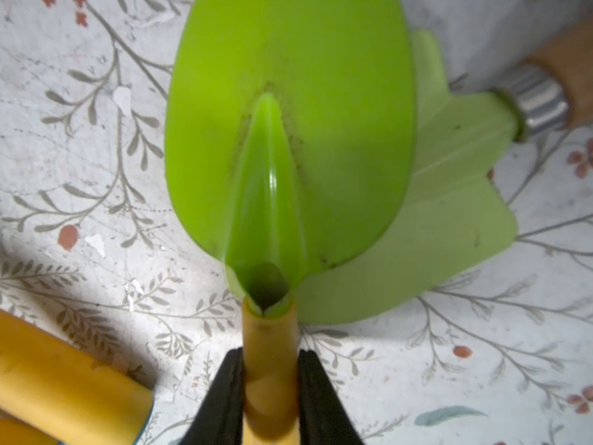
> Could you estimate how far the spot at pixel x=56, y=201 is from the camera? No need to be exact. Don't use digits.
nine centimetres
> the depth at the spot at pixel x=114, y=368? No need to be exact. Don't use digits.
eleven centimetres
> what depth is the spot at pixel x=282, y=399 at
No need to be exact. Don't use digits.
eight centimetres
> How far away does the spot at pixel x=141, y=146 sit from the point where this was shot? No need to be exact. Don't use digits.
nine centimetres
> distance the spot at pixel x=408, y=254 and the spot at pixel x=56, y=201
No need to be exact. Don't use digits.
thirteen centimetres
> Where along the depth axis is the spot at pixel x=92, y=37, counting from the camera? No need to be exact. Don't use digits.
eight centimetres
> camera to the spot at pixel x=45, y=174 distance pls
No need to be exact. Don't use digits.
nine centimetres
